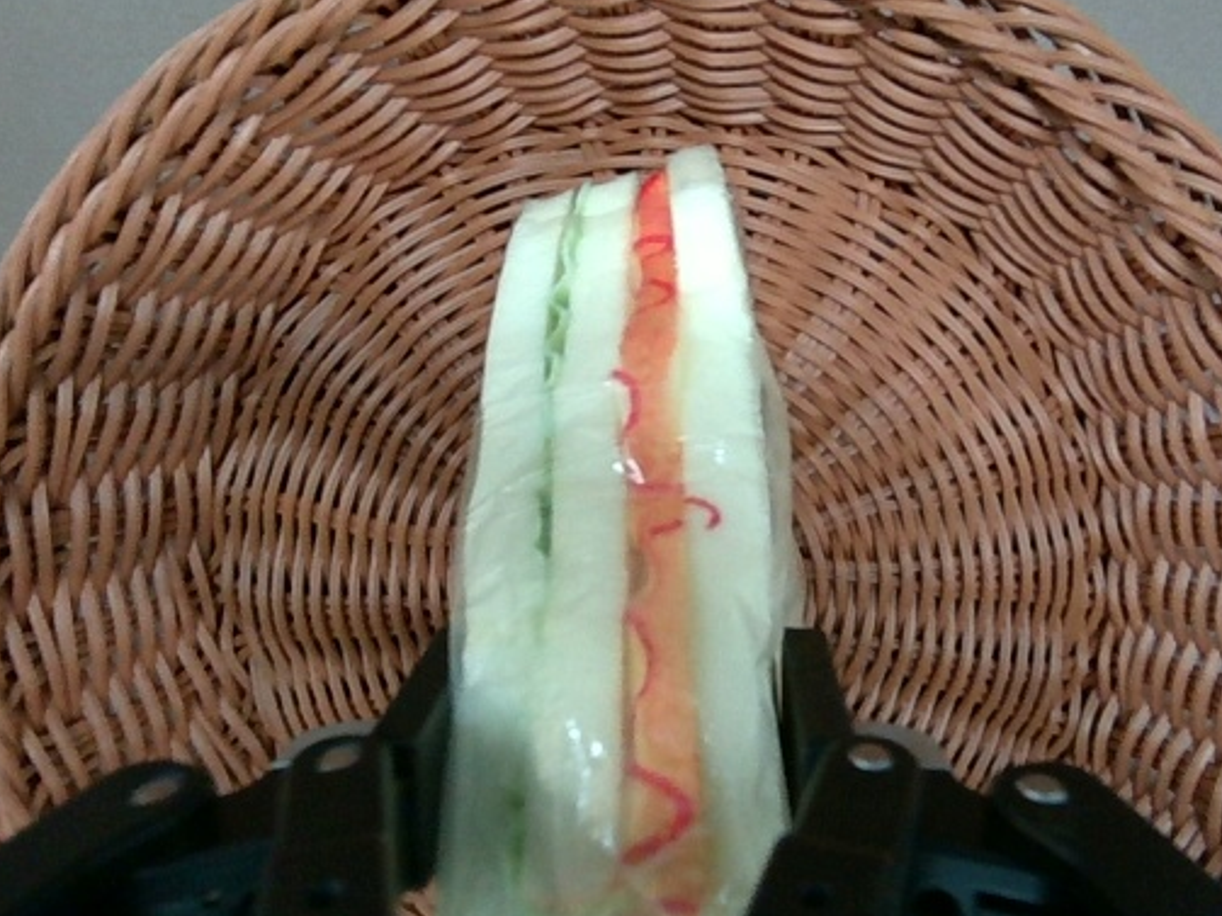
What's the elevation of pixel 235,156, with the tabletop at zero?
4.7 cm

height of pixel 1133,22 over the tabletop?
0.0 cm

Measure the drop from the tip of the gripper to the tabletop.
8.1 cm

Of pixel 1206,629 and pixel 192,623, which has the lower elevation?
Pixel 192,623

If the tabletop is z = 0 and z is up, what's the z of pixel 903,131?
2.9 cm

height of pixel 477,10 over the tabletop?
4.8 cm

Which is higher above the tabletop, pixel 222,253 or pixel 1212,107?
Pixel 222,253

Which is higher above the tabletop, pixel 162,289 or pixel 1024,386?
Pixel 162,289

